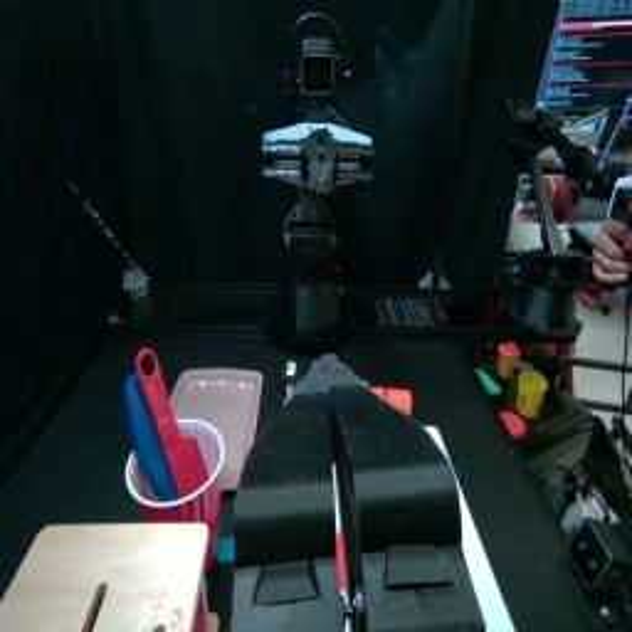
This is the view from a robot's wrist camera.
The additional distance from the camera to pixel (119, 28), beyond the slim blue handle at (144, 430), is 378 mm.
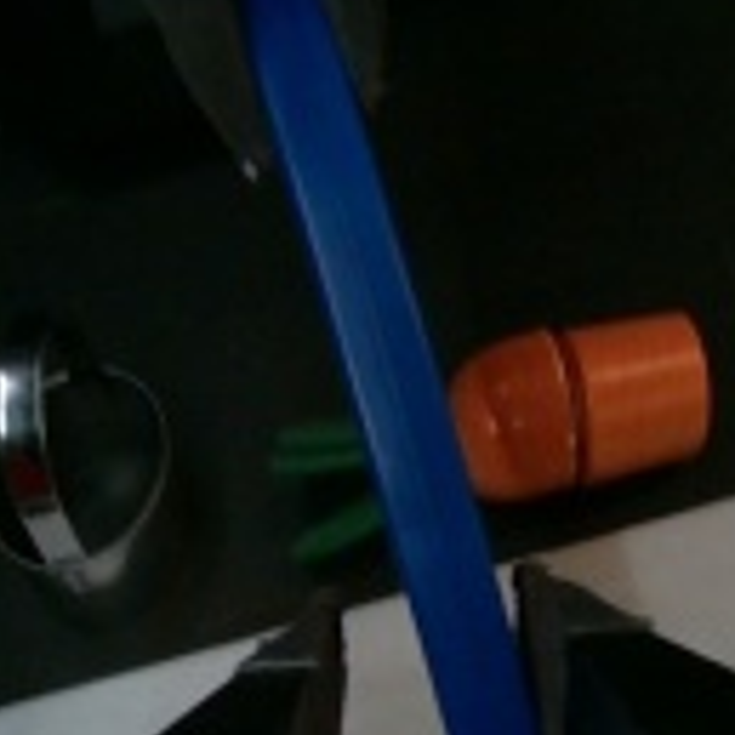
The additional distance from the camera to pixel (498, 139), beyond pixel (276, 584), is 77 mm.
